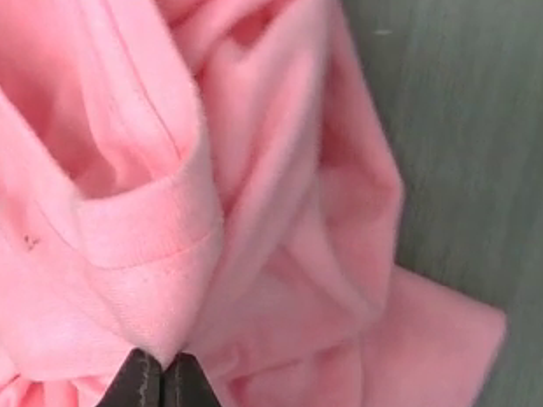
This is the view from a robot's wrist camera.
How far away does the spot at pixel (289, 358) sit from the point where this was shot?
About 0.219 metres.
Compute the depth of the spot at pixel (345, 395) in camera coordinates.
Approximately 0.229 metres.
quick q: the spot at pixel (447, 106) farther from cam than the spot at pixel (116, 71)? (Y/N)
Y
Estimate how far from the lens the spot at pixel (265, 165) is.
The spot at pixel (265, 165) sits about 0.176 metres away.
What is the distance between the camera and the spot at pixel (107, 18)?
Its depth is about 0.164 metres.
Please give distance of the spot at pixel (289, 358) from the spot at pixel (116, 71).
Approximately 0.107 metres.
